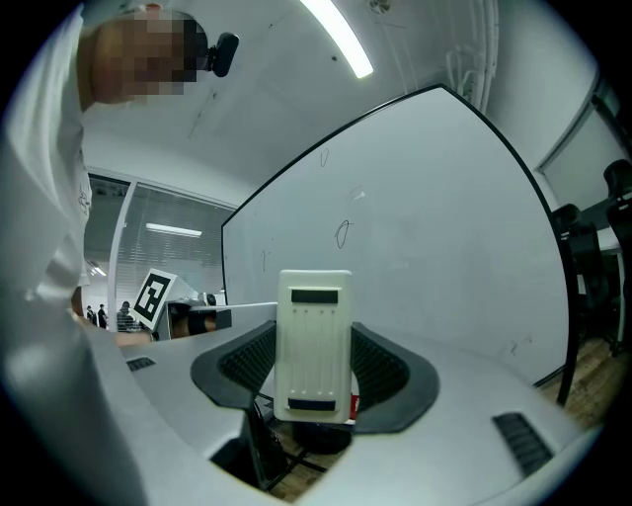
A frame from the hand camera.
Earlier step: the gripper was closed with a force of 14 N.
1. In this picture, how far from the camera is the point seen at column 314, row 344?
approx. 8.9 cm
2. Say how far the point seen at column 314, row 344 is from point column 344, row 362.
approx. 2.3 cm
3. Would point column 421, row 272 be more than 50 cm from the camera in this shot?
no
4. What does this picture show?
A wide fisheye view of an office shows a pale rectangular object with dark strips at the centre, a large whiteboard behind it, grey desks, and a person in white on the left.
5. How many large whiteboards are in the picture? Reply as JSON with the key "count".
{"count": 1}
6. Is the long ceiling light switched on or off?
The long ceiling light is switched on.
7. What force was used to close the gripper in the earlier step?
The gripper was closed with a force of 14 N.
